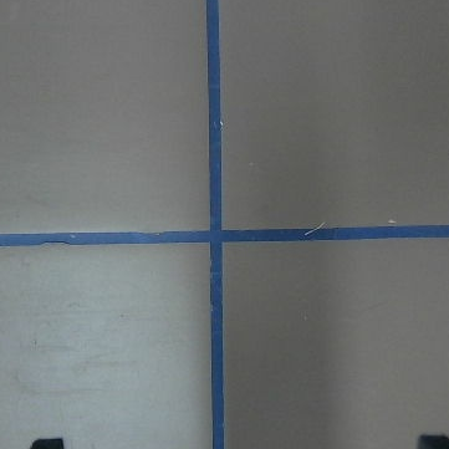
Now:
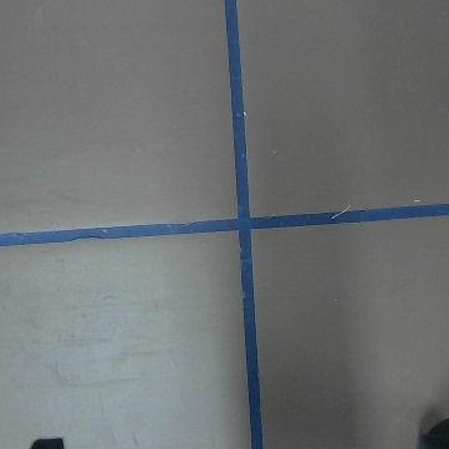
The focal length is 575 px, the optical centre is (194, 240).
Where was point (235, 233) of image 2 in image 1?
[206, 245]
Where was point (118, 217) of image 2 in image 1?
[87, 222]
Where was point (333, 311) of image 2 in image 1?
[302, 329]
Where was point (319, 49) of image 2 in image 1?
[300, 61]
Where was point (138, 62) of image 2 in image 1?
[115, 65]
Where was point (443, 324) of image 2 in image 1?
[412, 346]
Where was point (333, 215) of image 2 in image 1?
[307, 232]
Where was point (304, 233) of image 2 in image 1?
[276, 248]
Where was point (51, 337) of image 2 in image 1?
[13, 343]
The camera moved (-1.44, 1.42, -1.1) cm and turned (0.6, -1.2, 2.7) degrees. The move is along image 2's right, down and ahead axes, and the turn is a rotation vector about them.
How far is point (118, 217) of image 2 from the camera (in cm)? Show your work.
Match in image 1: (87, 222)
Lens distortion: small
Corrected for the turn = (87, 222) rotated by (-0.6, 1.2, -2.7) degrees = (99, 233)
Disparity in x = 99 - 118 = -19 px
Pixels from centre = 99 - 194 = -95 px
Depth = (focal length · move right - pixels from centre · move ahead) / disparity = (575 · (-1.44) - (-95) · (-1.1)) / (-19) = (-828 - 104.5) / (-19) = -932.5 / (-19) = 49.1 cm
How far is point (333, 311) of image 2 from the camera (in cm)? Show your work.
Match in image 1: (302, 329)
Lens distortion: small
Corrected for the turn = (302, 329) rotated by (-0.6, 1.2, -2.7) degrees = (319, 330)
Disparity in y = 330 - 311 = 19 px
Pixels from centre = 330 - 240 = 90 px
Depth = (focal length · move down - pixels from centre · move ahead) / disparity = (575 · 1.42 - 90 · (-1.1)) / 19 = (816.5 - (-99)) / 19 = 915.5 / 19 = 48.2 cm
